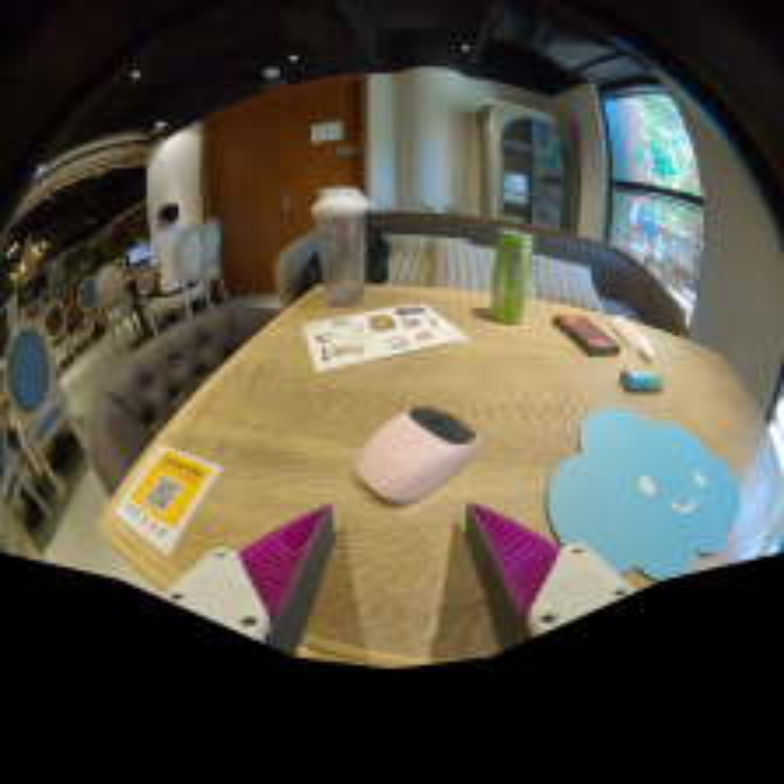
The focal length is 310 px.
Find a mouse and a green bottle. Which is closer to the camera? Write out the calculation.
Mouse: at (418, 449), depth: about 22.1 cm
Green bottle: at (516, 250), depth: about 40.2 cm
Comparison: 22.1 < 40.2
Closer: mouse
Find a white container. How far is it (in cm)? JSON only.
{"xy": [337, 215], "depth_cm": 43.1}
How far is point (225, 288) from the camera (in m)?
3.214
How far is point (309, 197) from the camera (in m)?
2.618
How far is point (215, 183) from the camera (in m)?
2.441
